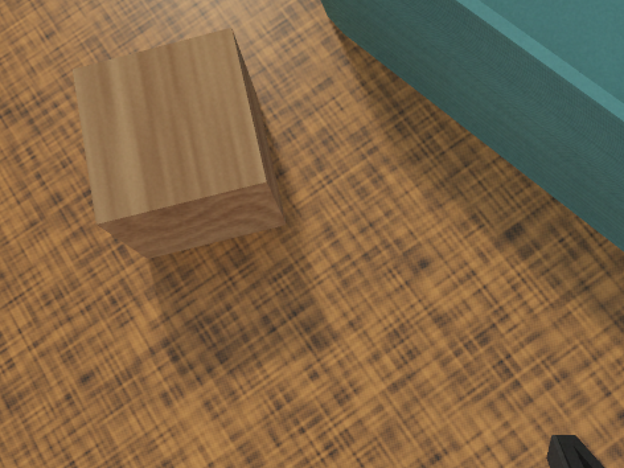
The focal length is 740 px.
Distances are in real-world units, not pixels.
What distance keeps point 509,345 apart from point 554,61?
3.57 inches

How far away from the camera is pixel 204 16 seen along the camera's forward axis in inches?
10.42

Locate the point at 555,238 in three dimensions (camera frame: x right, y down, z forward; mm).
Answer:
(76, 1, 236)

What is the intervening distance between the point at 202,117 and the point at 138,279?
6.8cm

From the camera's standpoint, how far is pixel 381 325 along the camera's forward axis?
23.5 centimetres

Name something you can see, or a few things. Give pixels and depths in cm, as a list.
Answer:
- cube [177,146]: 20.3 cm

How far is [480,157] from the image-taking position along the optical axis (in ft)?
0.801

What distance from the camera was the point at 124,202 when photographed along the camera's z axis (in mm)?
200

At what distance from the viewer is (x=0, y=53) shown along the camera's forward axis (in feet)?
0.880

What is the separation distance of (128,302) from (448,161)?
0.376 ft

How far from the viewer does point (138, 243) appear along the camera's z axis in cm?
22.6

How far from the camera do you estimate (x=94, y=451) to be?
0.764 ft

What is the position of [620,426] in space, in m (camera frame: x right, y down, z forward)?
(0.090, 0.056, 0.222)

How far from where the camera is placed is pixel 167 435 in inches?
9.14
